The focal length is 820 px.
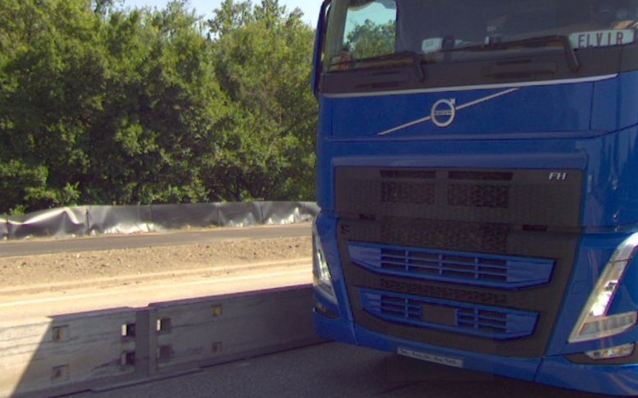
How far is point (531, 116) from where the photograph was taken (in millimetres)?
5278

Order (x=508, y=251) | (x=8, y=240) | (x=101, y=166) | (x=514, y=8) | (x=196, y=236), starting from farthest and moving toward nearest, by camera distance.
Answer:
1. (x=101, y=166)
2. (x=196, y=236)
3. (x=8, y=240)
4. (x=514, y=8)
5. (x=508, y=251)

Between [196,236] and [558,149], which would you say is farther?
[196,236]

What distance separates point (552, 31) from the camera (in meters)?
5.46

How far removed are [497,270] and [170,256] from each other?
25.6ft

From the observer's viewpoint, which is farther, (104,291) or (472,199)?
(104,291)

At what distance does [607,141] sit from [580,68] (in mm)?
446

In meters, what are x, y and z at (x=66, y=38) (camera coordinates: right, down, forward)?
(-5.86, -3.61, 18.41)

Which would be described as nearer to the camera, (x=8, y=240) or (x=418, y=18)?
(x=418, y=18)

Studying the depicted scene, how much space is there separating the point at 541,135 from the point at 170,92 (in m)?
14.0

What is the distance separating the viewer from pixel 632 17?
5.89 m

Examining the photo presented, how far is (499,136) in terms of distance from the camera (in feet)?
17.8

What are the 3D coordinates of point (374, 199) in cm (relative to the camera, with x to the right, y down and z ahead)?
(37, 0, 603)

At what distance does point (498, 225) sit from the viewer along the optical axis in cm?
545

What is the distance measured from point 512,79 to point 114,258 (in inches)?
312

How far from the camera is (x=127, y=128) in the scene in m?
17.6

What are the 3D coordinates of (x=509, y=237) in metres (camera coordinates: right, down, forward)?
(1.15, 0.23, 5.40)

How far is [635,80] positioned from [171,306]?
556cm

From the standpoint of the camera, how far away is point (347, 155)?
620 cm

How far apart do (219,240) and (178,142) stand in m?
5.11

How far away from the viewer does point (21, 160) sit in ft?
56.5

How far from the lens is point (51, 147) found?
689 inches

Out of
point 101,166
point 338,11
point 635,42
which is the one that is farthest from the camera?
point 101,166
